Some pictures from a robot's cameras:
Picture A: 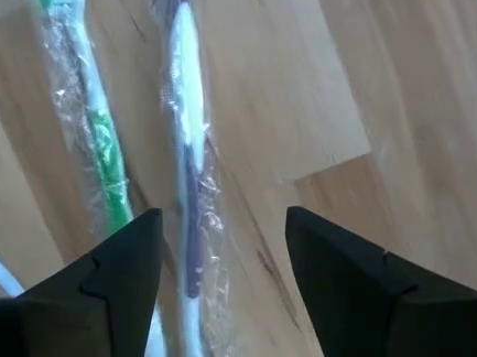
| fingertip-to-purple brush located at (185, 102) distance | 46 mm |
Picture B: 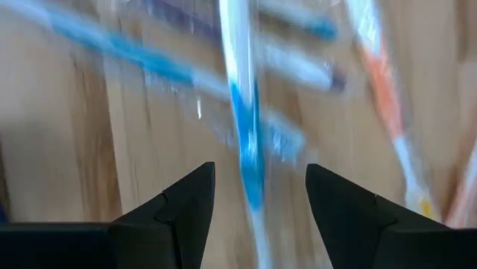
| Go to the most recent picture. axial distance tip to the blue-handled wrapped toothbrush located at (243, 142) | 12 mm |
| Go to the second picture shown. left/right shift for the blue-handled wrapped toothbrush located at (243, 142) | left 8 mm |
